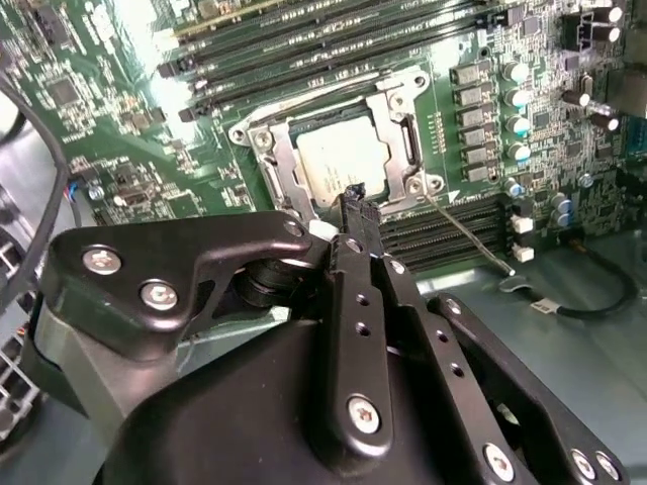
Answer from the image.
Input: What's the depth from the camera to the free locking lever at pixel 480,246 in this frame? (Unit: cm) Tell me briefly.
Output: Depth: 23.5 cm.
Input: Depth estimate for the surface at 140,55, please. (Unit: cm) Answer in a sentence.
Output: That's 18.6 cm.
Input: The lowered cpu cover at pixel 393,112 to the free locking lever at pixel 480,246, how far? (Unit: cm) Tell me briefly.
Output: approx 9.6 cm
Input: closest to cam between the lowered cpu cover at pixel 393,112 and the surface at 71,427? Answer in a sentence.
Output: The lowered cpu cover at pixel 393,112 sits closer.
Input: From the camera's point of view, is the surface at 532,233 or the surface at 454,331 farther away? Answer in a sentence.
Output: The surface at 532,233 is farther.
